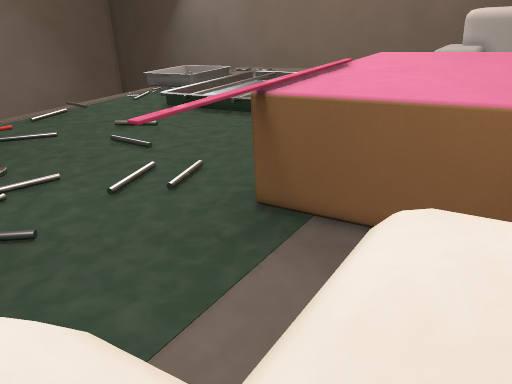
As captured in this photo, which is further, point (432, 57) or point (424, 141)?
point (432, 57)

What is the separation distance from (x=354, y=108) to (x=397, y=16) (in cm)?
278.4

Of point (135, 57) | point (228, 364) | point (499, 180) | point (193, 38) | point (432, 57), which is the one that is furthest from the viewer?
point (135, 57)

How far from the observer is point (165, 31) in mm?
4254

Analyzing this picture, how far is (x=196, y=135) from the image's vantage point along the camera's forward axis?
1.364 metres

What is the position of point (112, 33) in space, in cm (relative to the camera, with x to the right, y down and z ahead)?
(-151.9, -167.8, 463.6)

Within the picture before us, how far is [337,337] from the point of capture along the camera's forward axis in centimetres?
29.6

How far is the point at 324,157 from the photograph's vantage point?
2.404ft

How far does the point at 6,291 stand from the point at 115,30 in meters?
4.546

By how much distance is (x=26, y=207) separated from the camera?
0.890 m

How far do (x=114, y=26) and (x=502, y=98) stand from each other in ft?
15.358

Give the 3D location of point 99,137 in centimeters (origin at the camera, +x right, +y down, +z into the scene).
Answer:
(-50.0, -17.4, 140.0)

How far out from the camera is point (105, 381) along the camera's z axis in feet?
0.742

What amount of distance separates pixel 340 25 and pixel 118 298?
10.457ft

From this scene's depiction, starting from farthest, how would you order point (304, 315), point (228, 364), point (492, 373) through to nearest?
point (228, 364) → point (304, 315) → point (492, 373)

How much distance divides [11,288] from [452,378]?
585 millimetres

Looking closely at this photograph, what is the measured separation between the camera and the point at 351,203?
28.93 inches

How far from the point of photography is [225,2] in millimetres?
3788

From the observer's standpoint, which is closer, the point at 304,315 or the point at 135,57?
the point at 304,315

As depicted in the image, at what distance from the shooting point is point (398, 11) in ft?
10.074

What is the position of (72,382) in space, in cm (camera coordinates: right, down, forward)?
(-9.3, 9.7, 22.3)

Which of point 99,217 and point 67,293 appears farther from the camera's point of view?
point 99,217

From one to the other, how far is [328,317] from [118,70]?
492.9 cm
